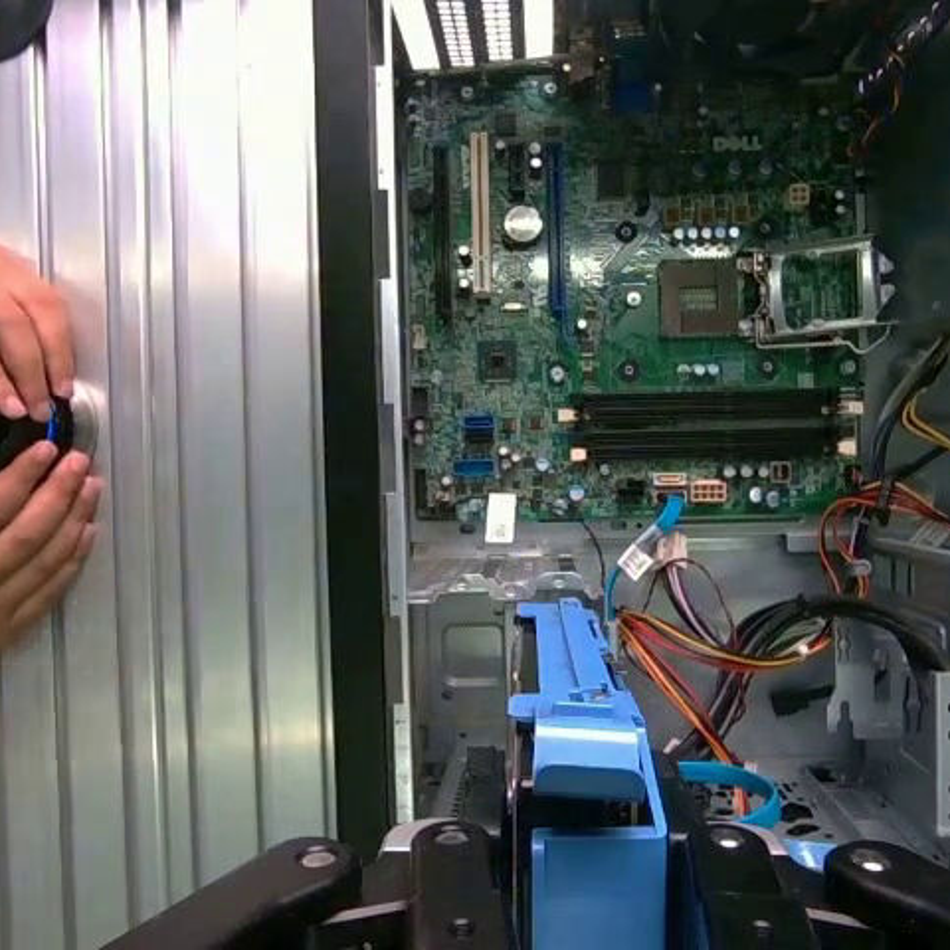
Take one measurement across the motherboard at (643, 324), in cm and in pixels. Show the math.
Real size ≈ 22.6 cm
Edges: (642, 90), (645, 512)
Apparent size = √((645 - 642)² + (512 - 90)²) = 422 px
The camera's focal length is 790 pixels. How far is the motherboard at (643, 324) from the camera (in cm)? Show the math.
Depth = focal length · real size / apparent size = 790 · 22.6 / 422 = 42.3 cm
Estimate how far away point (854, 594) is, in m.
0.41
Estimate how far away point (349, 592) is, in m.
0.28
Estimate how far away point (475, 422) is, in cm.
42.0
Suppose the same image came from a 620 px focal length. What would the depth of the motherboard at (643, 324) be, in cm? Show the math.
Depth = focal length · real size / apparent size = 620 · 22.6 / 422 = 33.2 cm
